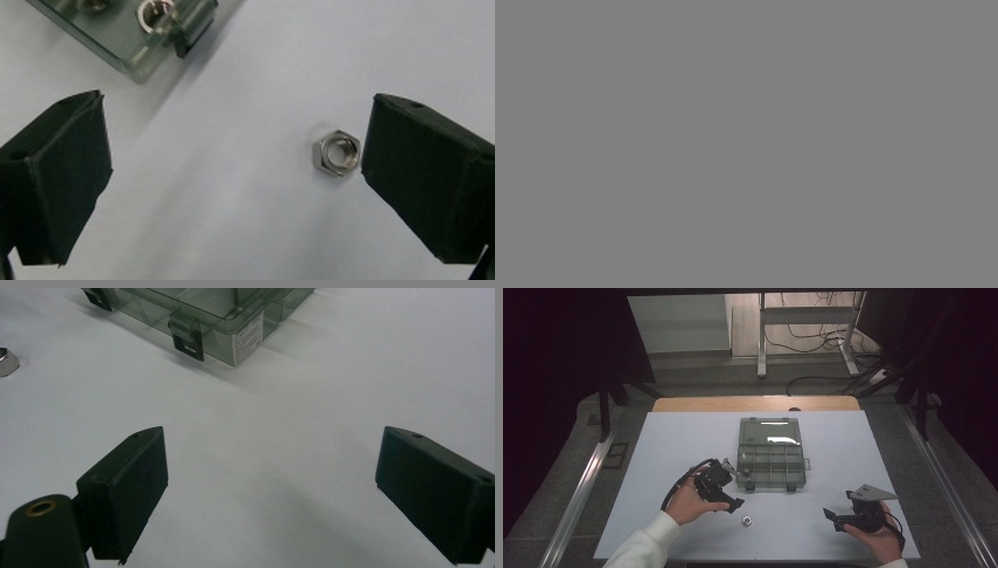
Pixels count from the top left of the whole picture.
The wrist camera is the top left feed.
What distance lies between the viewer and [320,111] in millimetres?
189

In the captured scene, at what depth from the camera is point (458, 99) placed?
7.89 inches

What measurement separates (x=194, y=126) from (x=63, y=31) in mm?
87

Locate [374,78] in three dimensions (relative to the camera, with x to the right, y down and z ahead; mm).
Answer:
(68, -33, 196)

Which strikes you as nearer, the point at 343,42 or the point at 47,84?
the point at 47,84

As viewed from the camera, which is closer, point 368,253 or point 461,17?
point 368,253

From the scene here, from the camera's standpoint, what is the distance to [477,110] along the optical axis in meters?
0.201

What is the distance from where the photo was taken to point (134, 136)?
0.572 ft

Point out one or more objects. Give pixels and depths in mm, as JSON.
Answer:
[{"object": "nut", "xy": [336, 152], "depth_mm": 185}, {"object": "box", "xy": [117, 42], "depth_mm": 179}]

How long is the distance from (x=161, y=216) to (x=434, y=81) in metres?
0.164

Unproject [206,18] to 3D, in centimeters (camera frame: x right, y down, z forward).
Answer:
(-1.9, -5.6, 16.2)

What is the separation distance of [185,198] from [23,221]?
0.107 meters

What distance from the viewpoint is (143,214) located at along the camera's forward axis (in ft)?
0.555

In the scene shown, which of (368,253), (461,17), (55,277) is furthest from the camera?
(461,17)

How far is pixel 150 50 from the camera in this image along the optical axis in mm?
145

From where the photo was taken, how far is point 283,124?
185 mm

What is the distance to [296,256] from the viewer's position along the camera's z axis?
17.7 cm
